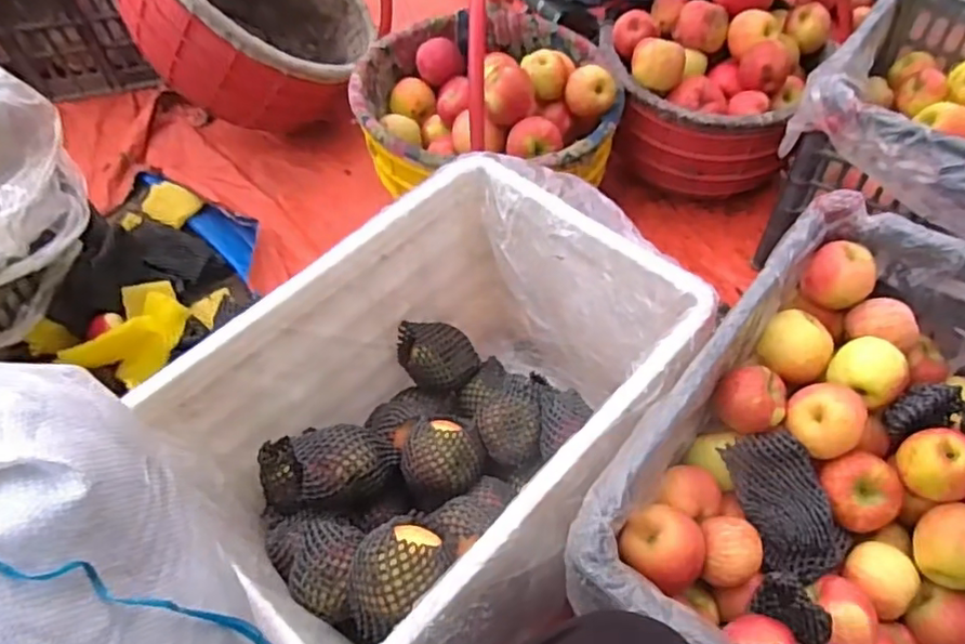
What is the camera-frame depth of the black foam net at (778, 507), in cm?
60.5
